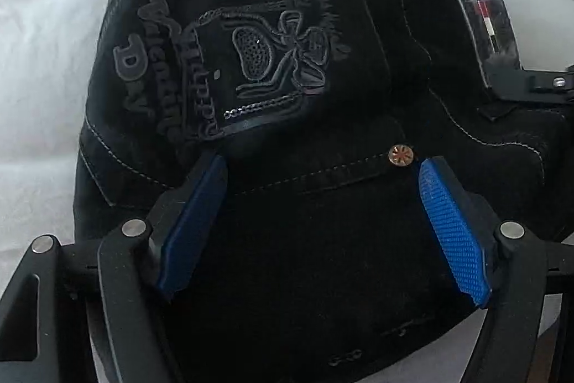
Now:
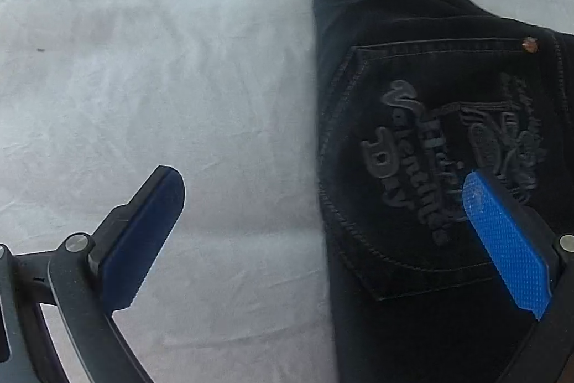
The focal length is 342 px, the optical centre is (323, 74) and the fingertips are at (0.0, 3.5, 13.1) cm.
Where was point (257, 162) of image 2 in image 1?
[50, 95]
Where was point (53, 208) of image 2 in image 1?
out of view
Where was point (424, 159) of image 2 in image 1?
[177, 69]
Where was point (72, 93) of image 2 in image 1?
out of view
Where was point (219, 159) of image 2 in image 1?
[22, 98]
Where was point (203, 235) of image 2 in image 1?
out of view
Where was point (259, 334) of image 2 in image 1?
[23, 245]
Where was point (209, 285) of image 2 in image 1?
out of view
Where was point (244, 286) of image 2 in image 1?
[20, 200]
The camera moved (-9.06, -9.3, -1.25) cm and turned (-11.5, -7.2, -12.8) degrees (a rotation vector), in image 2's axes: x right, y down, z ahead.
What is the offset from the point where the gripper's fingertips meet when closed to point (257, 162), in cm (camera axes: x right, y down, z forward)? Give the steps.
In image 1: (50, 95)
Lens distortion: large, but it mostly cancels out here
Without the rotation = (50, 95) rotated by (11.5, 7.2, 12.8) degrees = (118, -25)
Parallax in y = -25 - 162 = -187 px
Pixels from centre = -25 - 74 = -99 px
Depth = (focal length · move down - pixels from centre · move ahead) / parallax = (342 · (-9.3) - (-99) · (-1.25)) / (-187) = (-3180.6 - 123.75) / (-187) = -3304.35 / (-187) = 17.7 cm
Right of the camera ≈ -3.5 cm
Down from the camera ≈ 4.7 cm
Offset = (right, down, depth) - fingertips = (-3.5, 4.7, 17.7) - (0.0, 3.5, 13.1) = (-3.5, 1.2, 4.6) cm
Is that point where the fingertips would close? no
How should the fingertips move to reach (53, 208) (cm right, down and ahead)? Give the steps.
In image 1: out of view, so can't triangulate
Estimated depth ≈ 12.6 cm
Right of the camera ≈ -14.1 cm
Down from the camera ≈ 7.0 cm
Offset = (right, down, depth) - fingertips = (-14.1, 7.0, 12.6) - (0.0, 3.5, 13.1) = (-14.1, 3.5, -0.5) cm
Is that point where the fingertips would close? no
